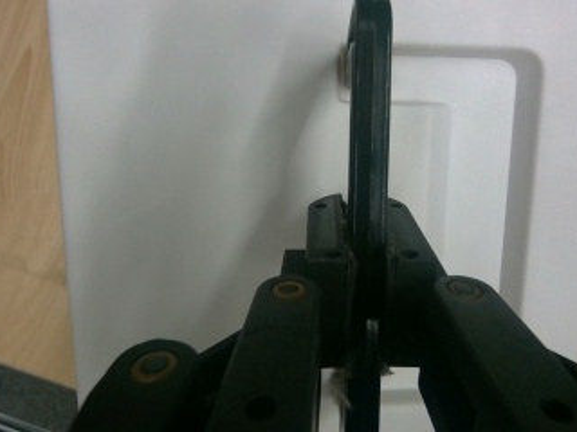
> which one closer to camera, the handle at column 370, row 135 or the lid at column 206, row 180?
The handle
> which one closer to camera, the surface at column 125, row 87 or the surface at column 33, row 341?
The surface at column 125, row 87
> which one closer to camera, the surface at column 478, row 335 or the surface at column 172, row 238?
The surface at column 478, row 335
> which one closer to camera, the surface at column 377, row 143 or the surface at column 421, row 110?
The surface at column 377, row 143
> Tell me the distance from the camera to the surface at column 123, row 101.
About 15.5 cm
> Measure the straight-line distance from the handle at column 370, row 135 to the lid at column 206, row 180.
About 9.9 cm
